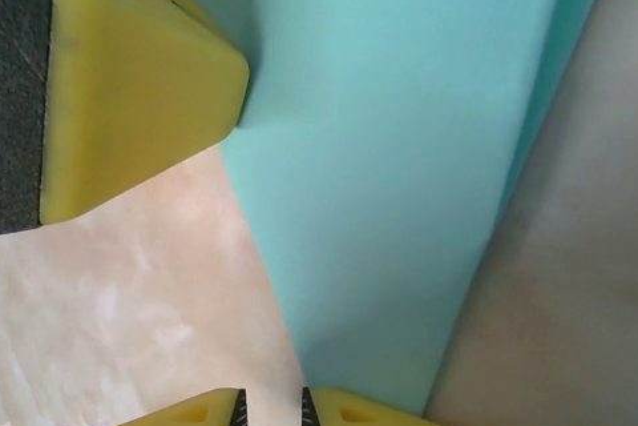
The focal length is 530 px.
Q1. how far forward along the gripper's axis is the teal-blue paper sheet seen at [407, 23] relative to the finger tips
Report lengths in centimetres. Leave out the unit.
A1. 1.1

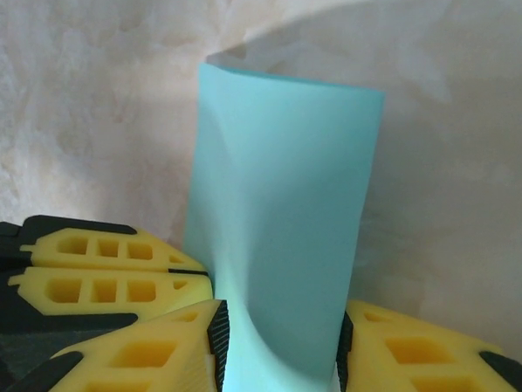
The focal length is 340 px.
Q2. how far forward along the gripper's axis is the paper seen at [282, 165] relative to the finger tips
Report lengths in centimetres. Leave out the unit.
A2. 2.0

